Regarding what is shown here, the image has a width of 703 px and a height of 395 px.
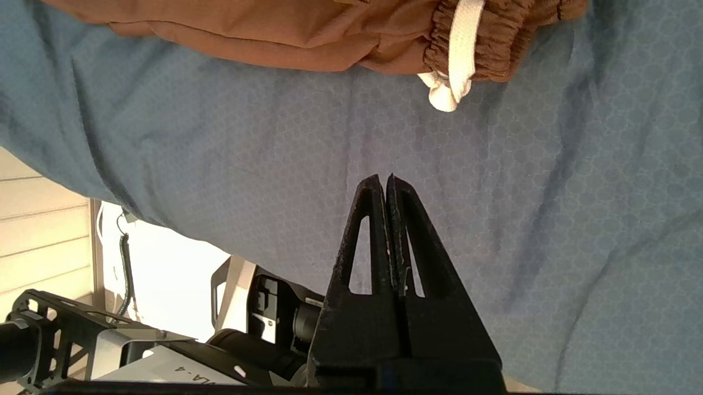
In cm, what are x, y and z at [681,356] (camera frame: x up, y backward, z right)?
(-7.9, -17.5, 16.6)

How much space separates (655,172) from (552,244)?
0.056 m

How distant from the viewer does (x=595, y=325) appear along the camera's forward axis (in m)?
0.189

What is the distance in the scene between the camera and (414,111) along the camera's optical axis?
8.11 inches

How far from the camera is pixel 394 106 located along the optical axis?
211 mm

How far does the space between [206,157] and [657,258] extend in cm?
30.5

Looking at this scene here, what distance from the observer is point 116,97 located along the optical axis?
0.321 m

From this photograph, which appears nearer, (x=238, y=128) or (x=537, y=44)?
(x=537, y=44)

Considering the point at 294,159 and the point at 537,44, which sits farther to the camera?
the point at 294,159

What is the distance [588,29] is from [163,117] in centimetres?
30.8

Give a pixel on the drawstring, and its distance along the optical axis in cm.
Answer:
(459, 49), 15.3 cm

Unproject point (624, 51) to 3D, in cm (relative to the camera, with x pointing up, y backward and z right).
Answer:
(6.5, -15.2, 12.0)

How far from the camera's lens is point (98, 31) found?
31.3 cm

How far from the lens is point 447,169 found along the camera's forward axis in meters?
0.204

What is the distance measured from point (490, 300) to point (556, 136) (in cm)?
10.1

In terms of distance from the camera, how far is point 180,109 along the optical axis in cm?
29.3

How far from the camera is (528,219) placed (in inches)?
7.45

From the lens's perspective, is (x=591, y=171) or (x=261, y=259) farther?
(x=261, y=259)
